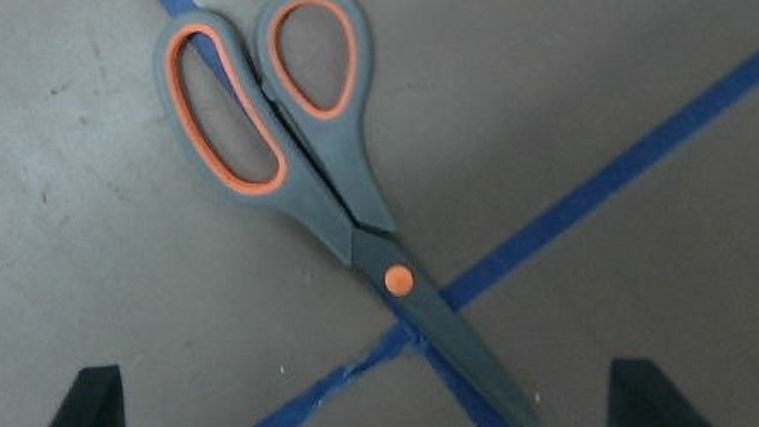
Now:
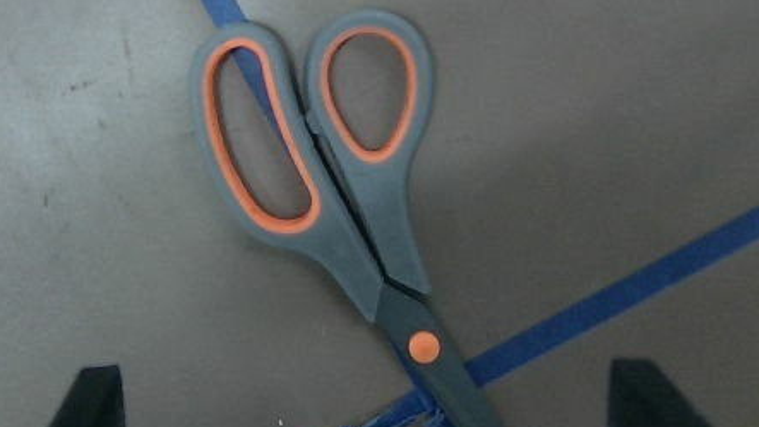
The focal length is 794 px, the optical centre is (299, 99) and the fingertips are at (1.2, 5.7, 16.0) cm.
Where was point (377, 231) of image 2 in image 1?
[340, 180]
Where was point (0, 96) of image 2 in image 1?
out of view
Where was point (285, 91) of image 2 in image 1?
[239, 67]
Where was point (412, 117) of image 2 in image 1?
[355, 73]
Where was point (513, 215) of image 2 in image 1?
[462, 150]
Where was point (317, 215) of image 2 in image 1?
[285, 174]
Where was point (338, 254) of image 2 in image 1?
[309, 207]
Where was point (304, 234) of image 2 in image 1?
[275, 193]
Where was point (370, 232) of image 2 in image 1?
[335, 182]
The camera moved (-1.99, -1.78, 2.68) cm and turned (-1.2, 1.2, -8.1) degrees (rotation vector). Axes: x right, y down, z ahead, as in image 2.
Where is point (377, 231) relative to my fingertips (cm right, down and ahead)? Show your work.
Same point in image 1: (340, 180)
Lens distortion: small
Corrected for the turn = (340, 180) rotated by (1.2, -1.2, 8.1) degrees = (313, 167)
Shift in x = 313 − 377 = -64 px
Pixels from centre = 313 − 299 = 14 px
Depth = (focal length × move right − pixels from centre × move ahead) / shift = (794 × (-1.99) − 14 × 2.68) / (-64) = (-1580.06 − 37.52) / (-64) = -1617.58 / (-64) = 25.3 cm
Right of the camera = (x − centre x) × depth / focal length = (377 − 299) × 25.3 / 794 = 2.5 cm
Down from the camera = (y − centre y) × depth / focal length = (231 − 99) × 25.3 / 794 = 4.2 cm
Offset = (right, down, depth) − fingertips = (2.5, 4.2, 25.3) − (1.2, 5.7, 16.0) = (1.3, -1.5, 9.3) cm
Would closing now pinch that exact spot? no
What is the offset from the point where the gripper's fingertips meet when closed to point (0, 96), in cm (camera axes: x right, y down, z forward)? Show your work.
Same point in image 1: out of view, so can't triangulate
Estimated depth ≈ 26.0 cm
Right of the camera = (x − centre x) × depth / focal length = (0 − 299) × 26.0 / 794 = -9.8 cm
Down from the camera = (y − centre y) × depth / focal length = (96 − 99) × 26.0 / 794 = -0.1 cm
Offset = (right, down, depth) − fingertips = (-9.8, -0.1, 26.0) − (1.2, 5.7, 16.0) = (-11.0, -5.8, 10.0) cm
Would closing now pinch that exact spot? no
